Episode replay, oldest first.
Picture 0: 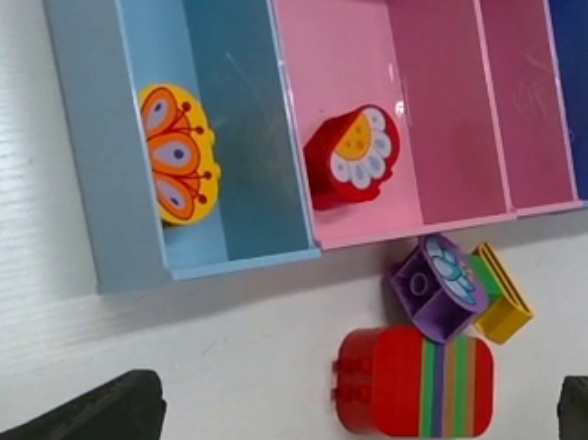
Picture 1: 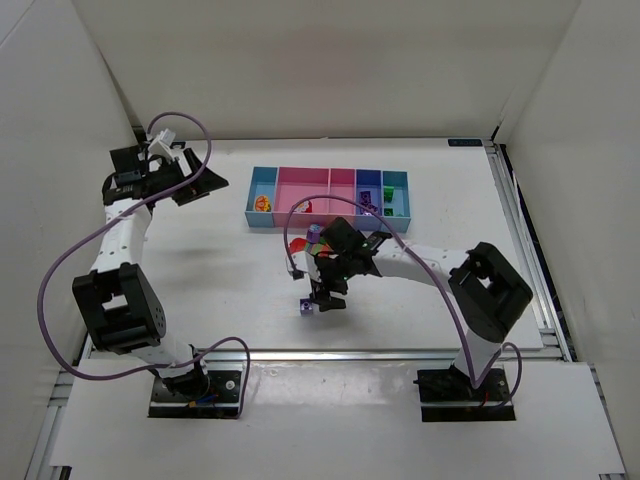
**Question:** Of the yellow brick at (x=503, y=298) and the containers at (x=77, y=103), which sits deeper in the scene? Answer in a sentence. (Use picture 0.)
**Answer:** The farther one is the yellow brick.

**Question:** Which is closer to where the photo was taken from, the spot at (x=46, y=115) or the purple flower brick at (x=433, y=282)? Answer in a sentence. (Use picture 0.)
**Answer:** I'd say the spot at (x=46, y=115).

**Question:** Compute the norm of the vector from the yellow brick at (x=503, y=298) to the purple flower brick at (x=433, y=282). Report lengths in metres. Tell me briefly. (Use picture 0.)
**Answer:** Roughly 0.054 m in a straight line.

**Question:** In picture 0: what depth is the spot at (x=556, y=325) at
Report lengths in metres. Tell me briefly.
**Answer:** Depth: 0.549 m.

